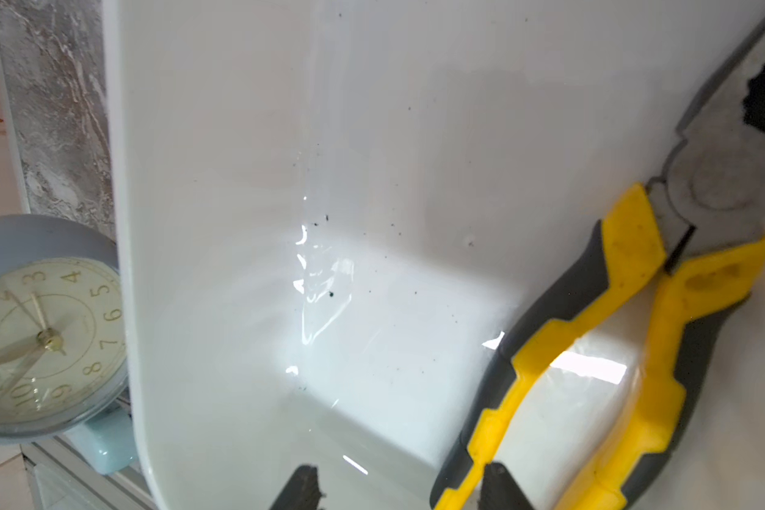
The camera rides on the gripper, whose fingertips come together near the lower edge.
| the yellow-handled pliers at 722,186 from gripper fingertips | 9.5 cm |
